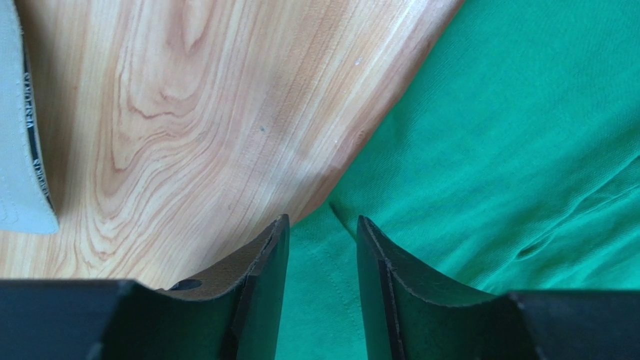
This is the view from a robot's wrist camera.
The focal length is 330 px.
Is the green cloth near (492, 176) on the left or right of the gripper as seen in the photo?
right
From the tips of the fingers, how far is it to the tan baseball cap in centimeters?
15.5 cm
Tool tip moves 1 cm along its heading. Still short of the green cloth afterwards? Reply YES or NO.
YES
